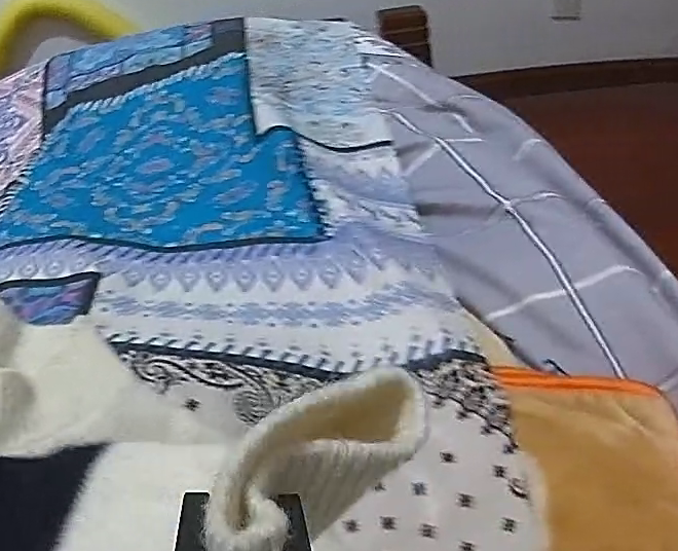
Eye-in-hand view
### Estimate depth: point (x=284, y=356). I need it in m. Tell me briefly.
From where the picture was taken, point (x=284, y=356) is about 0.338 meters away.

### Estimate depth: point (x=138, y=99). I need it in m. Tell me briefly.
From where the picture was taken, point (x=138, y=99) is about 0.582 meters away.

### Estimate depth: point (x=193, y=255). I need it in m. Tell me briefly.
From where the picture was taken, point (x=193, y=255) is about 0.411 meters away.

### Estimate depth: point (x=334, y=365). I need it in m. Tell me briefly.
From where the picture was taken, point (x=334, y=365) is about 0.346 meters away.

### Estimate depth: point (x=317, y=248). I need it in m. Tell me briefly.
From where the picture was taken, point (x=317, y=248) is about 0.417 meters away.

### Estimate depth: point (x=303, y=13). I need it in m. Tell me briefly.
From where the picture was taken, point (x=303, y=13) is about 1.420 meters away.

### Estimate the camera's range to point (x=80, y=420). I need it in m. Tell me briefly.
The depth of point (x=80, y=420) is 0.265 meters.

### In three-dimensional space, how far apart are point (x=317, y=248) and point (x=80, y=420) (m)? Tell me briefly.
The segment joining point (x=317, y=248) and point (x=80, y=420) has a length of 0.201 meters.

